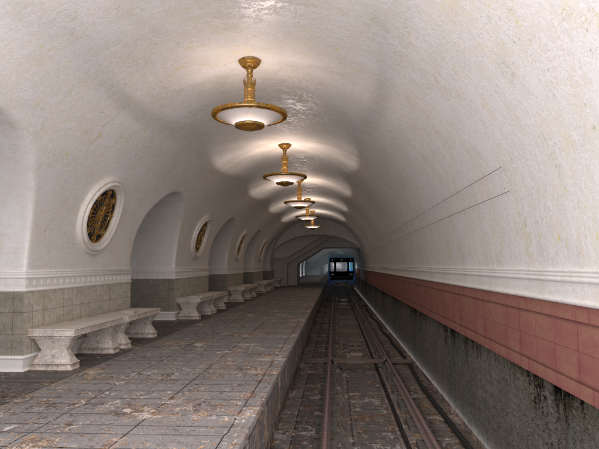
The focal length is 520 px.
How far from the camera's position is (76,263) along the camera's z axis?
7699 mm

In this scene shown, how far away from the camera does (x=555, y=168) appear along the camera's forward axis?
3.85 meters

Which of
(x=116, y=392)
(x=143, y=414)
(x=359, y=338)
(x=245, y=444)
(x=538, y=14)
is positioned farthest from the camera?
(x=359, y=338)

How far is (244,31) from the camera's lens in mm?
6095

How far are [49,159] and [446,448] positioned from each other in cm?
608

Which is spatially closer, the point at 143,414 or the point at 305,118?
the point at 143,414

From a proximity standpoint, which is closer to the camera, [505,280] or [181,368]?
[505,280]

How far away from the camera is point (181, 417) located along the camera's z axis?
4364mm

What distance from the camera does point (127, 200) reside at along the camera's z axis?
893 cm

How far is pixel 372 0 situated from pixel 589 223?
2644 mm

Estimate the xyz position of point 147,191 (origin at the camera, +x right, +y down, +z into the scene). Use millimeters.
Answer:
(-2795, -608, 9550)

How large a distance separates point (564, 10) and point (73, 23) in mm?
4271

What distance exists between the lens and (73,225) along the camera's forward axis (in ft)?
24.5

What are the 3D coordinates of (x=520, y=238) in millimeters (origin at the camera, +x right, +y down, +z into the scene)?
(2064, 128, 4848)

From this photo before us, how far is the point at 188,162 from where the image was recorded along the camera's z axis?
33.7ft

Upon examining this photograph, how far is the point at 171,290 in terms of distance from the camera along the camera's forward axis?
12.4 meters

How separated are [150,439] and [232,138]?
24.4ft

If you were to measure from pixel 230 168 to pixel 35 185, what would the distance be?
6.38 meters

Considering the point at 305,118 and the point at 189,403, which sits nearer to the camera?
the point at 189,403

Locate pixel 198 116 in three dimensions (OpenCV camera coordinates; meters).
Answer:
(-1.67, -1.79, 8.60)

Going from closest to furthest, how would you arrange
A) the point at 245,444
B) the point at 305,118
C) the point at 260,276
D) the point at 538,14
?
the point at 538,14 → the point at 245,444 → the point at 305,118 → the point at 260,276

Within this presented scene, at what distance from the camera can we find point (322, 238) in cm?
3243

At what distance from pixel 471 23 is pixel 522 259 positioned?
2.21 m
